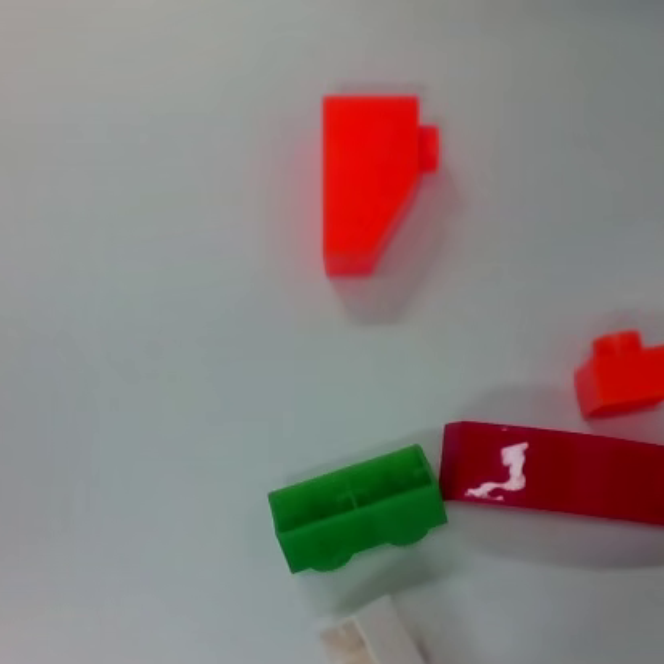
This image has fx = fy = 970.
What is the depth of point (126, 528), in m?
0.19
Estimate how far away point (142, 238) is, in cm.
19.9
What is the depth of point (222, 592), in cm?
18.7
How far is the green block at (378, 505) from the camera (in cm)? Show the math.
Real size ≈ 3.0 cm
Edge pixels: (279, 538), (438, 486)
Apparent size = √((438 - 279)² + (538 - 486)²) = 167 px
Distance from the camera = focal length × real size / apparent size = 970 × 3.0 / 167 = 17.4 cm
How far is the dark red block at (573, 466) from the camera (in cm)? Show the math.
Real size ≈ 1.5 cm
Edge pixels: (568, 511), (577, 433)
Apparent size = √((577 - 568)² + (511 - 433)²) = 79 px
Distance from the camera = focal length × real size / apparent size = 970 × 1.5 / 79 = 18.4 cm
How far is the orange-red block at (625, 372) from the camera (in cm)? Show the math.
Real size ≈ 1.5 cm
Edge pixels: (617, 334), (633, 411)
Apparent size = √((633 - 617)² + (411 - 334)²) = 79 px
Distance from the camera = focal length × real size / apparent size = 970 × 1.5 / 79 = 18.4 cm
